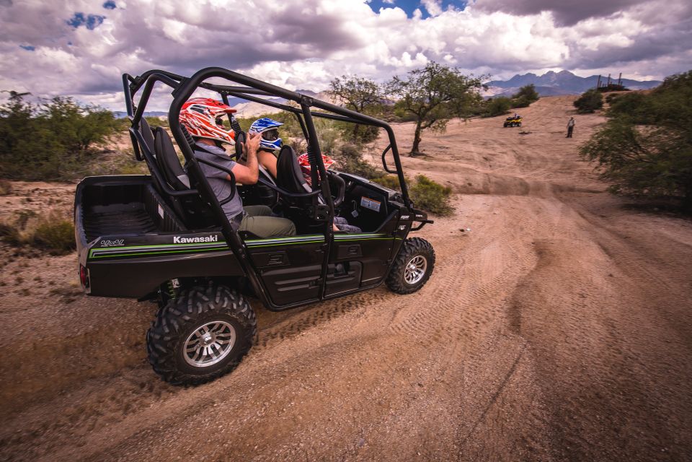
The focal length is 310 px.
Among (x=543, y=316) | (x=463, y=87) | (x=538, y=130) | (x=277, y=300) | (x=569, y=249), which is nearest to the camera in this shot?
(x=277, y=300)

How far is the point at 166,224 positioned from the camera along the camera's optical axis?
244 cm

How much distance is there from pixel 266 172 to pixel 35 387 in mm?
2734

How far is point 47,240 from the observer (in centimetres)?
423

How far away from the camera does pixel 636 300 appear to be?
12.3 feet

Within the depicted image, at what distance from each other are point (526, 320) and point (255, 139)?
3.33 m

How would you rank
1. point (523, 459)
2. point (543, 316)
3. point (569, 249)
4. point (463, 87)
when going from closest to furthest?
point (523, 459), point (543, 316), point (569, 249), point (463, 87)

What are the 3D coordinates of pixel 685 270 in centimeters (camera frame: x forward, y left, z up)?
(445, -494, -57)

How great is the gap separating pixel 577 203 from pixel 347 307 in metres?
8.63

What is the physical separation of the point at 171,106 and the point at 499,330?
348cm

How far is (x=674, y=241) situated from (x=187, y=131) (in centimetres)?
779

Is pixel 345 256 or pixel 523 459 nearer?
pixel 523 459

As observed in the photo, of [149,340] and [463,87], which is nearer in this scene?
[149,340]

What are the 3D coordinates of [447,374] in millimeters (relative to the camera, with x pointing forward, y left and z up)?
(2605, -862, -1218)

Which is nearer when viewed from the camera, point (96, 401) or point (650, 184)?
point (96, 401)

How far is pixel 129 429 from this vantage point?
2.03 meters

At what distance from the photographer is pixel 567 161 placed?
1441 centimetres

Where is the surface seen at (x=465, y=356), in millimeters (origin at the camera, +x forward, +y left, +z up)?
(2818, -1098, -1158)

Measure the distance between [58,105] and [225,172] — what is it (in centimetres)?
996

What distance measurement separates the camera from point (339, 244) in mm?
2916

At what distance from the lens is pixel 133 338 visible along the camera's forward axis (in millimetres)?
2832

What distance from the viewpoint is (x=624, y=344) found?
2.99 m

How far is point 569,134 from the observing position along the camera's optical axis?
787 inches
